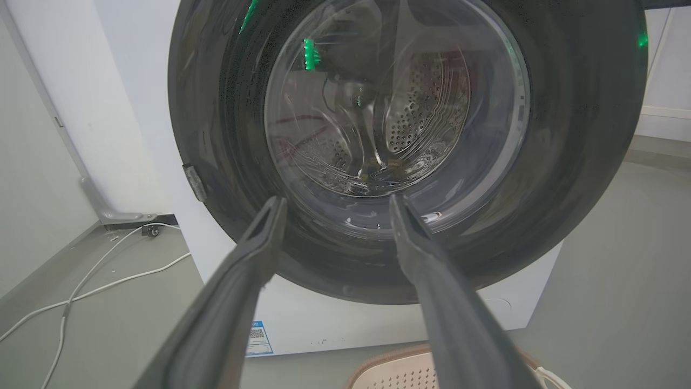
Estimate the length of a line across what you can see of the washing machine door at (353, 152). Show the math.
Physical span ~ 48.8 cm
Endpoints: (178, 152), (625, 152)
Span in the image = 625 - 178 = 447 px
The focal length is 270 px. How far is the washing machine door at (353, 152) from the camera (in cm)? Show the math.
Distance from the camera = focal length * physical span / span in the image = 270 * 48.8 / 447 = 29.5 cm
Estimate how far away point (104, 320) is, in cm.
70.4
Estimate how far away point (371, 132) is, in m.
0.390
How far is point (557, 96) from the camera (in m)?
0.265
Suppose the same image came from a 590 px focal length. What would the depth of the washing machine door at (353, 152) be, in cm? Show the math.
Distance from the camera = focal length * physical span / span in the image = 590 * 48.8 / 447 = 64.4 cm
